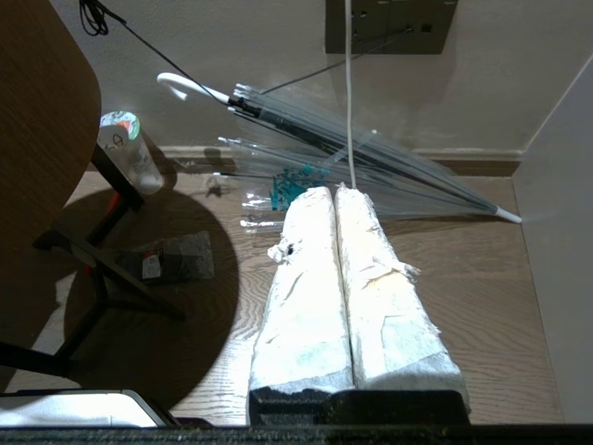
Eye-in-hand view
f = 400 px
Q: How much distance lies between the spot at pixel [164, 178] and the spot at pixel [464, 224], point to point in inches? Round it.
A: 27 inches
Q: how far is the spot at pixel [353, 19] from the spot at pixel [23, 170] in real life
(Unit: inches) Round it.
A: 18 inches
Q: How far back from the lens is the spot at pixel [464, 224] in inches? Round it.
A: 33 inches
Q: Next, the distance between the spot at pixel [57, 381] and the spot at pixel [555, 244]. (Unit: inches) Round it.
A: 38 inches
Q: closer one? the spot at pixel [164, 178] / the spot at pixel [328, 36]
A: The spot at pixel [328, 36]
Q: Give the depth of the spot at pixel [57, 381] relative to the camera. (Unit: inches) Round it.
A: 30 inches
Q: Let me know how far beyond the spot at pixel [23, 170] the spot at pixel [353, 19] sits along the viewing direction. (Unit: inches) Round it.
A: 10 inches
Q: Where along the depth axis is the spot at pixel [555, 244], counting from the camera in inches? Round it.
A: 28 inches
